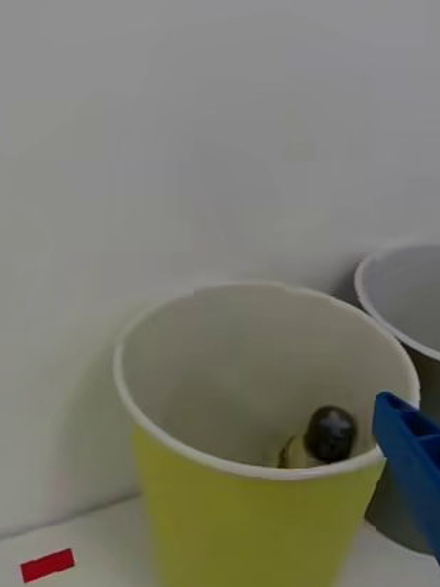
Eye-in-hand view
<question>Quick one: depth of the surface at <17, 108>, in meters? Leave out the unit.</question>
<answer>0.343</answer>
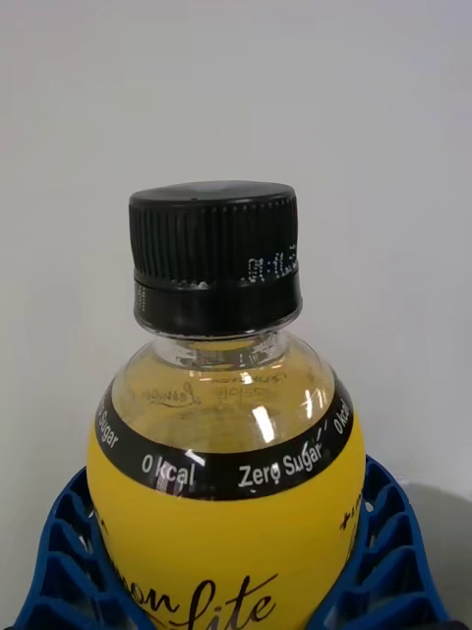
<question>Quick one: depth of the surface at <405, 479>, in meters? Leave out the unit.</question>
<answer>0.417</answer>
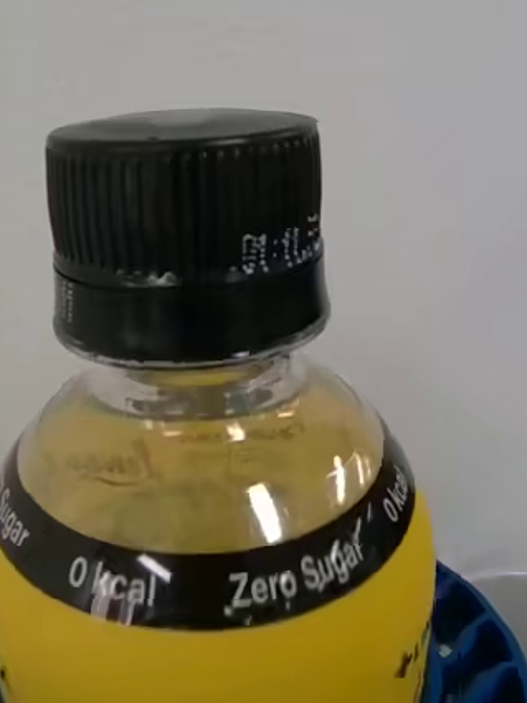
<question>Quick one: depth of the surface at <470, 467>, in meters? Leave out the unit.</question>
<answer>0.354</answer>
